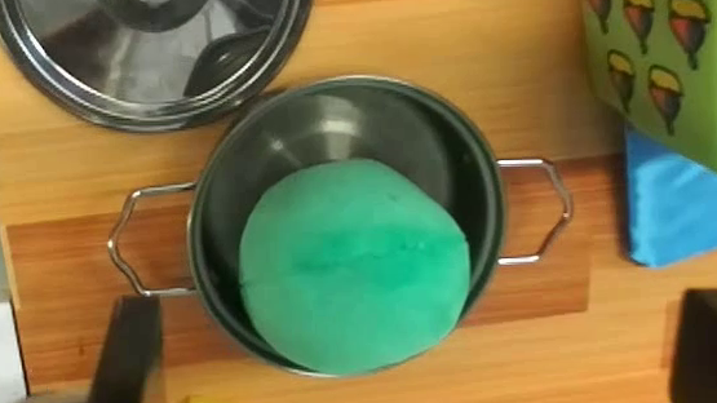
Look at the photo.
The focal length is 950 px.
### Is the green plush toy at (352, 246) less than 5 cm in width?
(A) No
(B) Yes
A

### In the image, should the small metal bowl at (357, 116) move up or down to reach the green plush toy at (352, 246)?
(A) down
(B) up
A

